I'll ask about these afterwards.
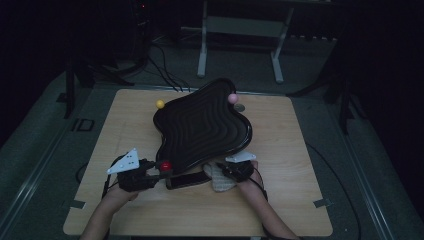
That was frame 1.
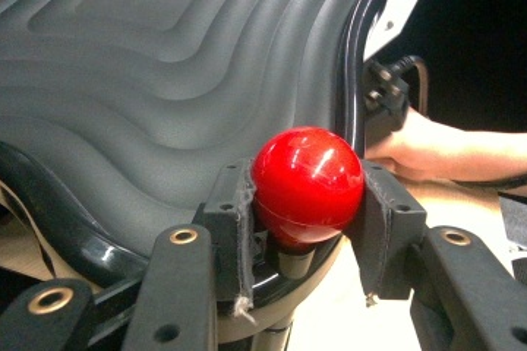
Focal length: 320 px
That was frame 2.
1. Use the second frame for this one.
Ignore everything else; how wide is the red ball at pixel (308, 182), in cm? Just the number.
3.2
